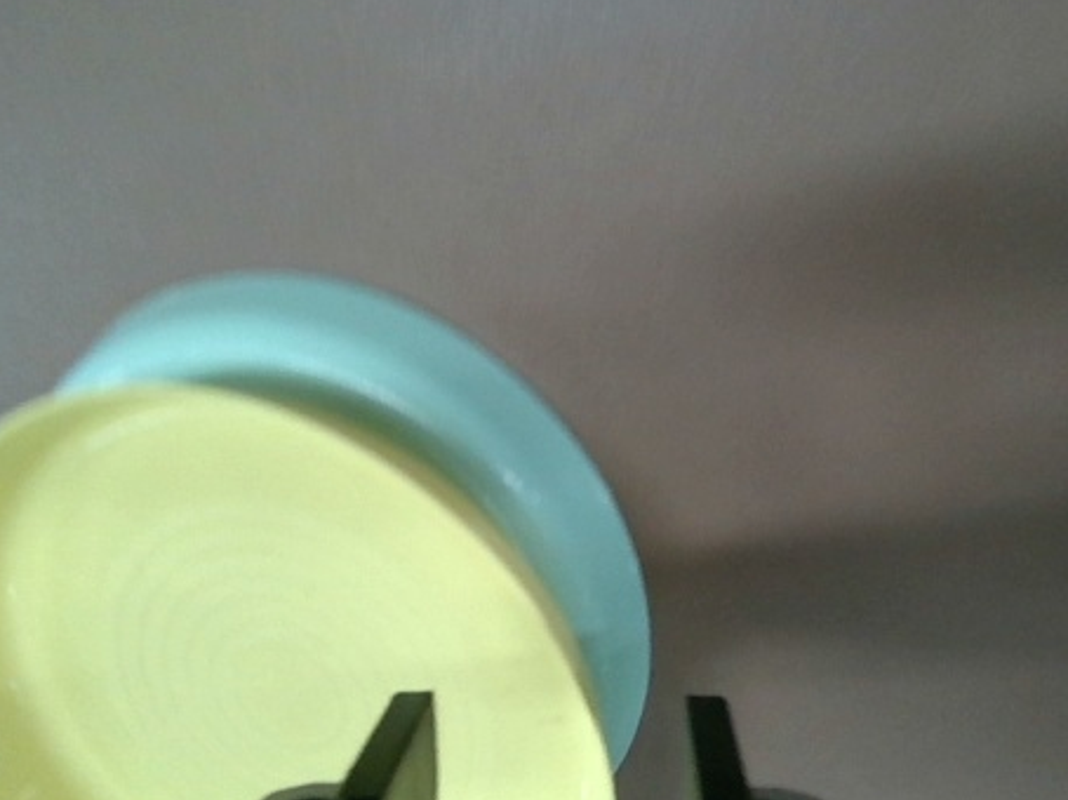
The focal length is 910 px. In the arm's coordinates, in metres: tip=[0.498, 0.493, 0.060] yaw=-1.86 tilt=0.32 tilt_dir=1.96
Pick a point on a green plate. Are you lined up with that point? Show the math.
Green plate: pixel (504, 441)
Where the gripper would land: (637, 594)
Error right in the picture ≈ -0.030 m
Error up in the picture ≈ 0.038 m
Picture right, in the arm's axes = (cos(yaw), sin(yaw)) = (cos(-1.86), sin(-1.86)) = (-0.285, -0.958)
Picture up, in the arm's axes = (-sin(yaw), cos(yaw)) = (0.958, -0.285)
Move = error right × picture right + error up × picture up = -0.030 × (-0.285, -0.958) + 0.038 × (0.958, -0.285) = (0.045, 0.018) m
Target = tip + move = (0.498, 0.493) + (0.045, 0.018) = (0.543, 0.511) m
Length of the move = √(0.045² + 0.018²) = 0.048 m
Lined up (within 0.02 m)? 0.048 ≥ 0.02, so no
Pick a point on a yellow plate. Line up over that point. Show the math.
Yellow plate: pixel (222, 603)
Where the gripper would land: (637, 594)
Error right in the picture ≈ -0.104 m
Error up in the picture ≈ -0.007 m
Picture right, in the arm's axes = (cos(yaw), sin(yaw)) = (cos(-1.86), sin(-1.86)) = (-0.285, -0.958)
Picture up, in the arm's axes = (-sin(yaw), cos(yaw)) = (0.958, -0.285)
Move = error right × picture right + error up × picture up = -0.104 × (-0.285, -0.958) + (-0.007) × (0.958, -0.285) = (0.023, 0.102) m
Target = tip + move = (0.498, 0.493) + (0.023, 0.102) = (0.521, 0.595) m
Length of the move = √(0.023² + 0.102²) = 0.105 m
Lined up already (within 0.02 m)? 0.105 ≥ 0.02, so no
